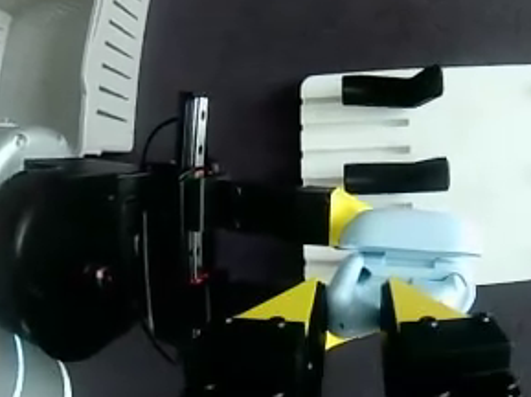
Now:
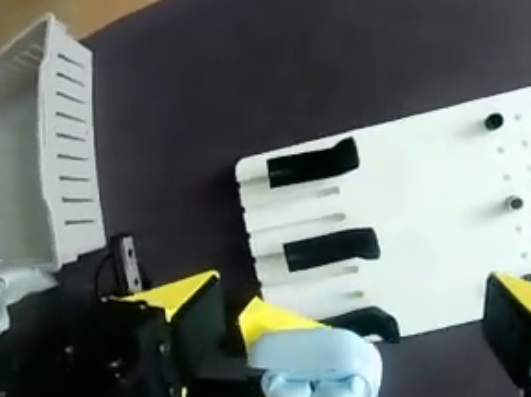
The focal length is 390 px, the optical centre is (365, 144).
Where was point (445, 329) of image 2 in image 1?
[489, 286]
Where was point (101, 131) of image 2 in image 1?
[151, 34]
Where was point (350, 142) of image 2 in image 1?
[436, 69]
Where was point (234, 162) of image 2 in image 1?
[300, 79]
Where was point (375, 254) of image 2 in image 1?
[443, 186]
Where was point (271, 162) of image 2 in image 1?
[346, 79]
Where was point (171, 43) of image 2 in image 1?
out of view
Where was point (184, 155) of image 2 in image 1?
[244, 66]
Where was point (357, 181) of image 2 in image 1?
[429, 116]
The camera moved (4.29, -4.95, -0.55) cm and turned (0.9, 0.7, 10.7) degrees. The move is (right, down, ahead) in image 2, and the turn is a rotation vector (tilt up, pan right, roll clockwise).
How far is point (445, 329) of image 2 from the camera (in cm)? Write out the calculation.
Match in image 1: (489, 286)
Lens distortion: too large to triangulate
Depth by eye ≈ 26.6 cm
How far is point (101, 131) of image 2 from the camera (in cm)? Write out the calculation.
Match in image 1: (151, 34)
Lens distortion: too large to triangulate
Depth by eye ≈ 33.1 cm
